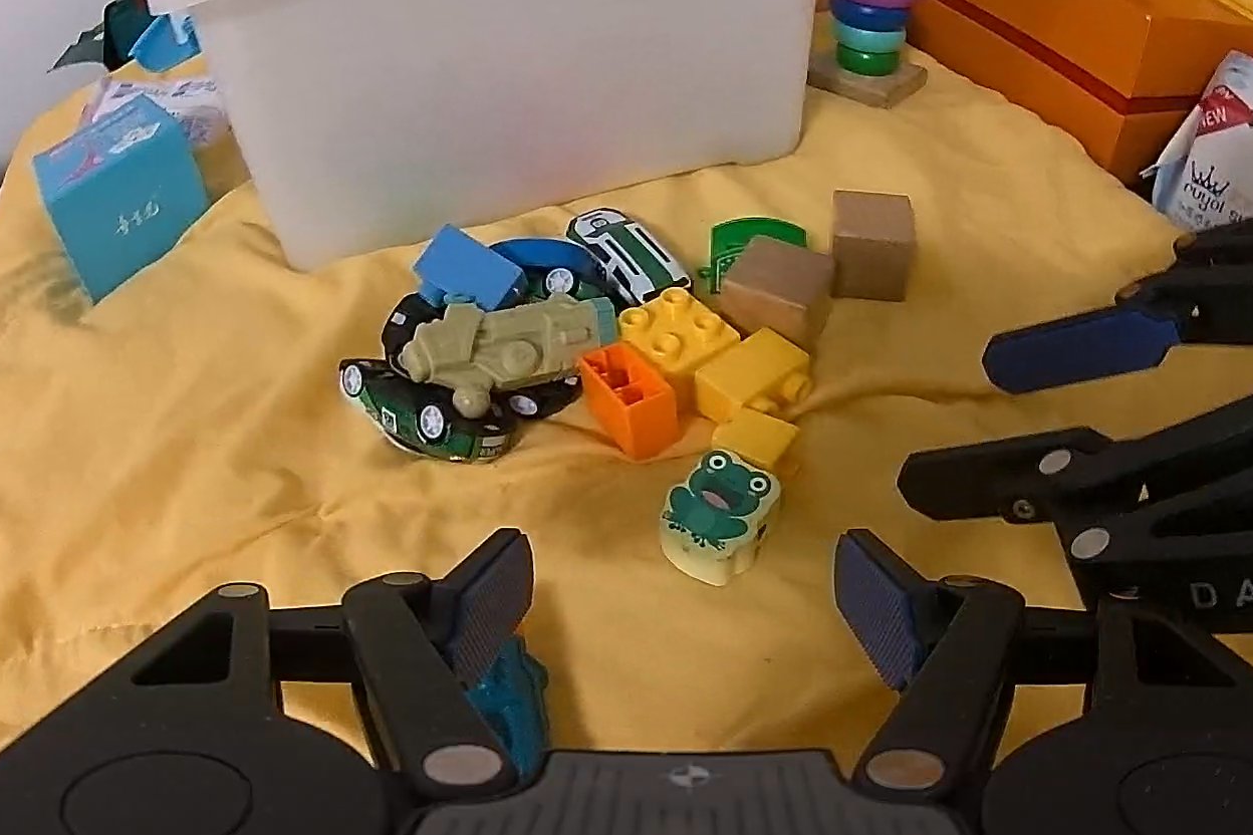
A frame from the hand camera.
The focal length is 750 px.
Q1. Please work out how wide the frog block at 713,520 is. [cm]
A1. 2.7 centimeters

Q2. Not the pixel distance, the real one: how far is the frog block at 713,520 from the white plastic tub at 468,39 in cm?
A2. 18.7 centimeters

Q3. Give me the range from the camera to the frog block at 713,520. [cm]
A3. 19.0 centimeters

